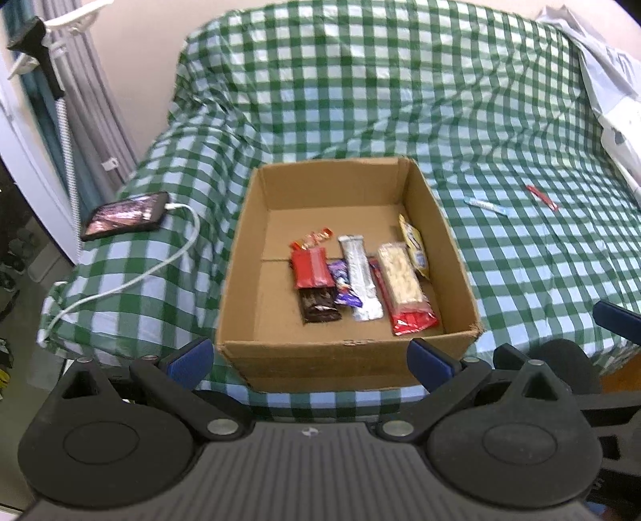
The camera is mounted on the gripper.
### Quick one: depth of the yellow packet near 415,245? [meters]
About 0.434 m.

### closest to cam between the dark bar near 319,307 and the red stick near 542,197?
The dark bar is closest.

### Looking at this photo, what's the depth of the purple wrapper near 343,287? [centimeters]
Around 38.6 cm.

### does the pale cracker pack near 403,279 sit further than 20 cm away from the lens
yes

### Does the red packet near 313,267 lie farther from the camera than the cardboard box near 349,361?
yes

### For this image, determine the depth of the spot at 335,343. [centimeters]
Close to 27.0 cm.

